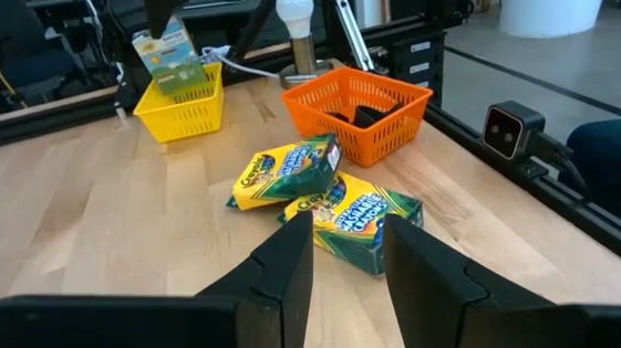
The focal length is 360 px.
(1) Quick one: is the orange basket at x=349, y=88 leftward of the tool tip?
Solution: no
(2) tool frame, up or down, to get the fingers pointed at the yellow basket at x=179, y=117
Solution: down
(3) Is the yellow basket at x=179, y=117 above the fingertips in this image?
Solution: yes
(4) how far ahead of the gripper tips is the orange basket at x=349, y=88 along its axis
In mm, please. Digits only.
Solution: 407
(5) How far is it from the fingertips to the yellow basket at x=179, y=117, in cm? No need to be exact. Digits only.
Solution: 44
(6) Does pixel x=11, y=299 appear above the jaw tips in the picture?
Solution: no
